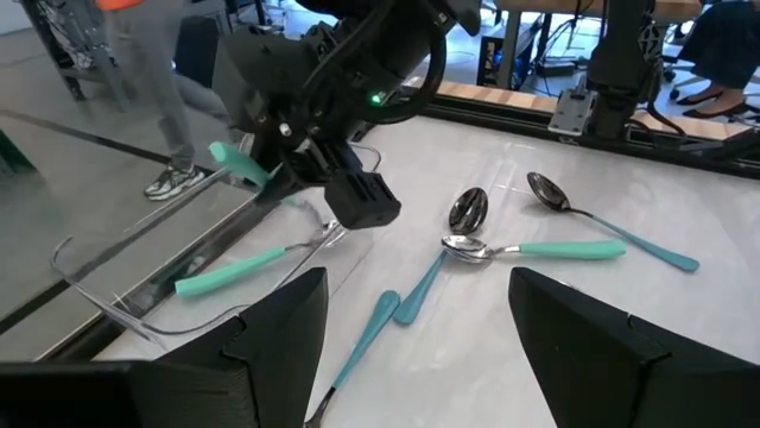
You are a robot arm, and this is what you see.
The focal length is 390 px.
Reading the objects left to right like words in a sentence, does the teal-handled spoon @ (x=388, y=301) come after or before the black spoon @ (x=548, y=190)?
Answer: before
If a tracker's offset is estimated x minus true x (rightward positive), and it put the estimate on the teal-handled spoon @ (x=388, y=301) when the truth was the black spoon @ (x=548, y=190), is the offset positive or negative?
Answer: negative
